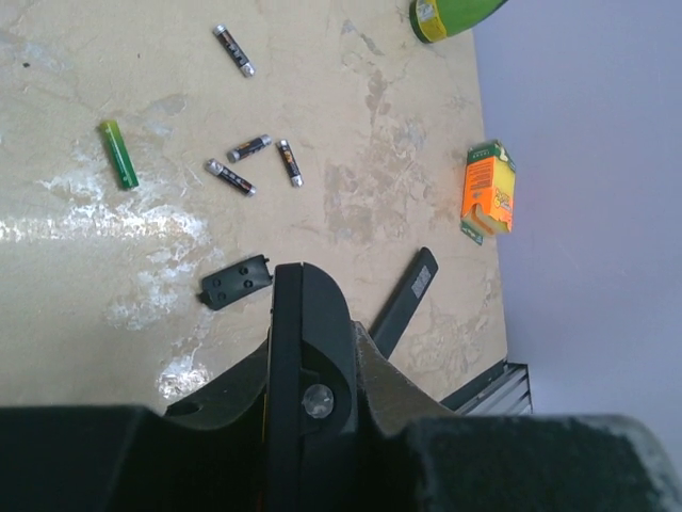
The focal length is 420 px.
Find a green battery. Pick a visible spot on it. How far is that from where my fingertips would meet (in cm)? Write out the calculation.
Where the fingertips would meet: pixel (324, 328), depth ≈ 14.8 cm
Green battery: pixel (110, 128), depth ≈ 26.0 cm
Forward = object depth − fingertip depth = 26.0 − 14.8 = 11.2 cm
Right of the fingertips ≈ -14.2 cm
Down from the fingertips ≈ -10.7 cm
Total distance = √(forward² + right² + down²) = √(11.2² + (-14.2)² + (-10.7)²) = 21.0 cm
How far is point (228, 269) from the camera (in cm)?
32.2
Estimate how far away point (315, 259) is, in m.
0.394
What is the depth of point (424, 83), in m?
0.561
